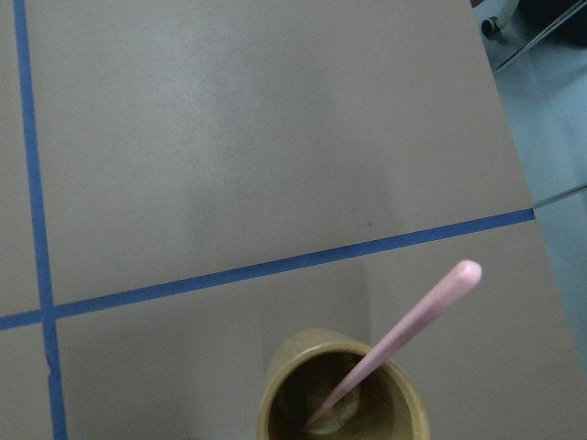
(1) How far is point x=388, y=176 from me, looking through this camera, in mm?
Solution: 360
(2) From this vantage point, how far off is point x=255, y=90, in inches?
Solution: 14
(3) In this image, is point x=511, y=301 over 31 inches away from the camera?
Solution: No
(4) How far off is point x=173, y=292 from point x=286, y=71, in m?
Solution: 0.21
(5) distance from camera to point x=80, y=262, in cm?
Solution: 33
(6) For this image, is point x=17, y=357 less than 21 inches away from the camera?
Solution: Yes
